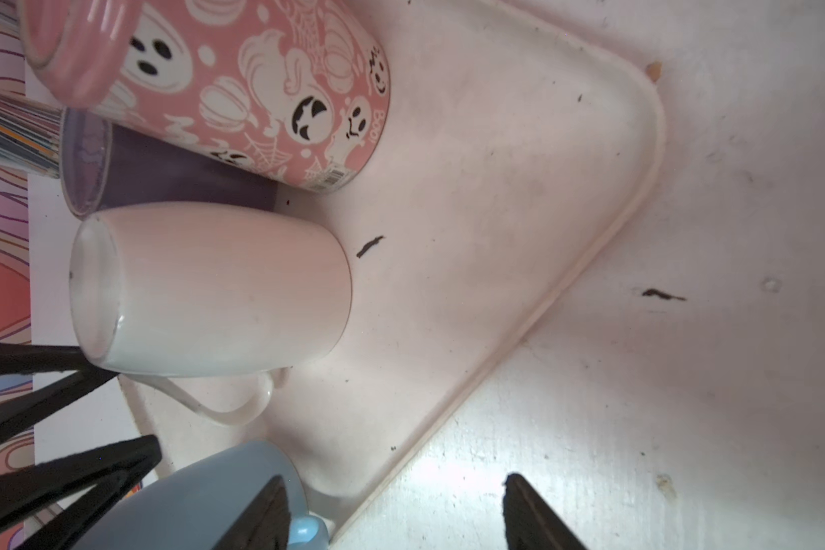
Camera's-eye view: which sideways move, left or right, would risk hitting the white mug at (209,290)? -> left
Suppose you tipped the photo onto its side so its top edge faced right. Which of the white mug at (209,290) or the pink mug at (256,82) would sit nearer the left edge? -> the white mug
